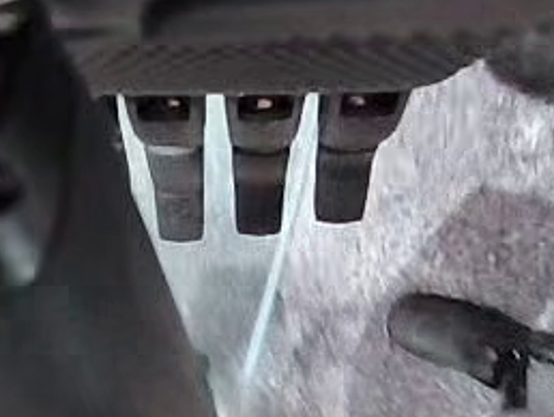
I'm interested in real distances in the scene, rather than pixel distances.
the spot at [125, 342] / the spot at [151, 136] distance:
0.07 m
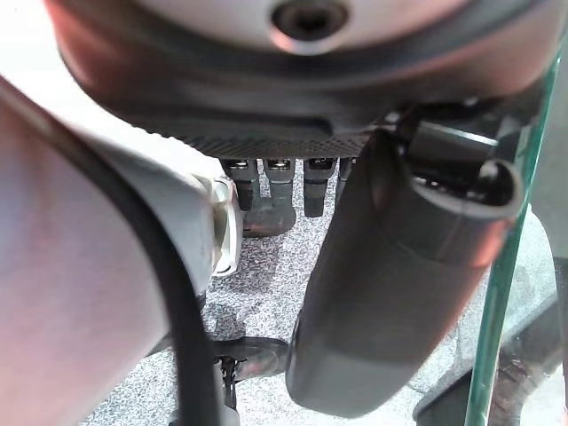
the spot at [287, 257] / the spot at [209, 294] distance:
0.17 m
